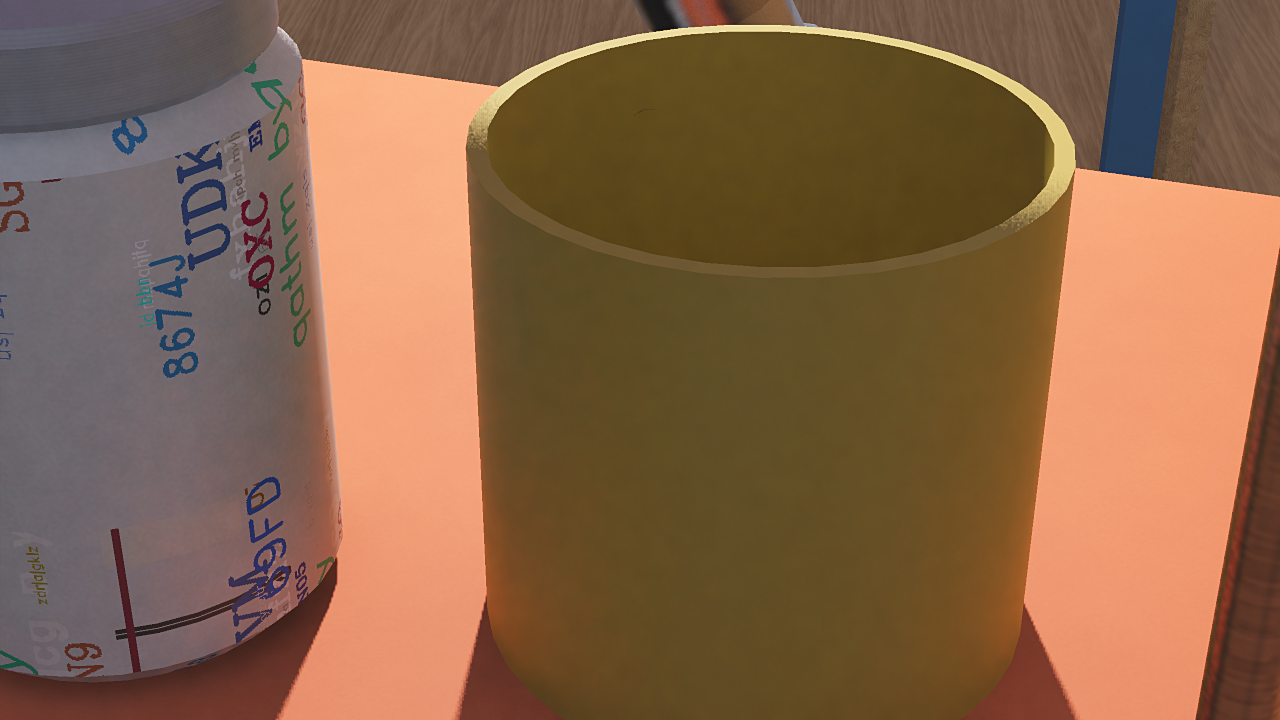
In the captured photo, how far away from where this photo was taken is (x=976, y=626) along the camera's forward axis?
315mm

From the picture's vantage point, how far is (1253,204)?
482 mm

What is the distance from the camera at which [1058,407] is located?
1.326 feet

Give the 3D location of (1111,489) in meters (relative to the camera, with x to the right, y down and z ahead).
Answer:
(0.087, 0.024, 0.379)

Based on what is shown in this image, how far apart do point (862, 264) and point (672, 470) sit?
0.041 metres

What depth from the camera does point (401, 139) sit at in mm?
514

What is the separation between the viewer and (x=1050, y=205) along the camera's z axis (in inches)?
11.33

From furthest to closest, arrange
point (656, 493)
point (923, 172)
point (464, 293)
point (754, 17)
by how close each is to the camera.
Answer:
point (754, 17), point (464, 293), point (923, 172), point (656, 493)

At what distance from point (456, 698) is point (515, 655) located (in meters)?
0.012

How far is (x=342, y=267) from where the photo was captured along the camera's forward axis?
455 millimetres

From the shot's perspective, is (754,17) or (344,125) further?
(754,17)

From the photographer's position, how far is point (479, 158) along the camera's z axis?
0.301 m

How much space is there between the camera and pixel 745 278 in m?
0.270

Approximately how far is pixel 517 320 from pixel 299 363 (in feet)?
0.153

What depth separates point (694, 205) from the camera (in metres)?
0.360

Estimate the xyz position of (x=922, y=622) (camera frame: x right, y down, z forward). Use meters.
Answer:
(0.042, 0.039, 0.306)

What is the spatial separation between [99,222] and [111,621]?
6.9 centimetres

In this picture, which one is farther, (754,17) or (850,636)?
(754,17)

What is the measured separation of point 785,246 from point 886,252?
19 millimetres

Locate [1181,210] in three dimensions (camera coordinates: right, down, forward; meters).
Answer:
(0.127, -0.035, 0.480)

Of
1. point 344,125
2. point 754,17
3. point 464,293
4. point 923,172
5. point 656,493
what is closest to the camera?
point 656,493

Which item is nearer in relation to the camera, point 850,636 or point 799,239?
point 850,636

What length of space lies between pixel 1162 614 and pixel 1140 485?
0.129 feet
